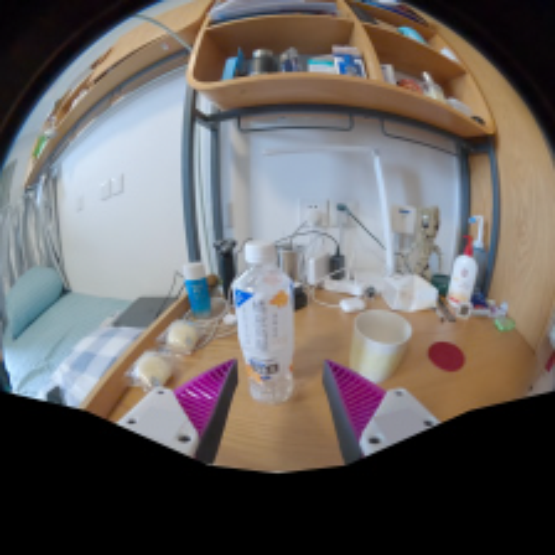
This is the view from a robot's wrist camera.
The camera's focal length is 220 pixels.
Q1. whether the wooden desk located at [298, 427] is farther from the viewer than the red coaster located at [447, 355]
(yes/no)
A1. No

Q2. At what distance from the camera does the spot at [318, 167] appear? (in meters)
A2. Maybe 0.581m.

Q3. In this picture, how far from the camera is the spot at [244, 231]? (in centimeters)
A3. About 67.4cm from the camera.

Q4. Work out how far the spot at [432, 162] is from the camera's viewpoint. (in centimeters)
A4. It's roughly 51.0cm from the lens.

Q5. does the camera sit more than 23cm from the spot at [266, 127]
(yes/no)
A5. Yes

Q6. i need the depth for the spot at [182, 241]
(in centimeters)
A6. I'd estimate 75.9cm.

